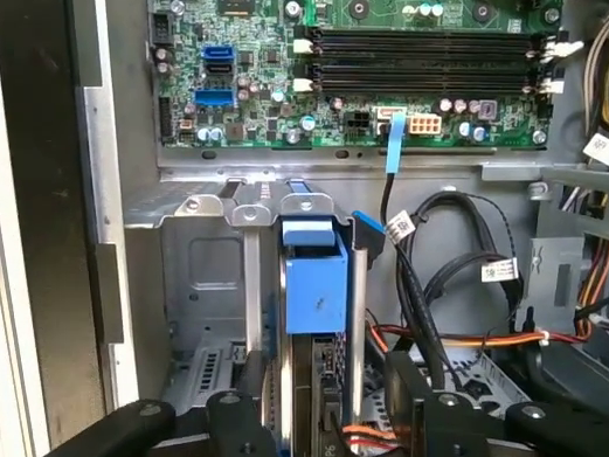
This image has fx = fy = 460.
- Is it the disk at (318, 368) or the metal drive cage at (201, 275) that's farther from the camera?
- The metal drive cage
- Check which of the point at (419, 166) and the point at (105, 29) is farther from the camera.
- The point at (419, 166)
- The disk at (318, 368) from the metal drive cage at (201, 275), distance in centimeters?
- Approx. 16.3 cm
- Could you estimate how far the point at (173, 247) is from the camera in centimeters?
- Approx. 30.4 cm
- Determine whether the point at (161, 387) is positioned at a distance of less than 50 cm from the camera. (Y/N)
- Y
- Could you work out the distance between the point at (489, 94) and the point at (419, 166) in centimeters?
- Approx. 6.0 cm
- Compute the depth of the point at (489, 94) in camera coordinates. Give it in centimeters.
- Approx. 28.8 cm
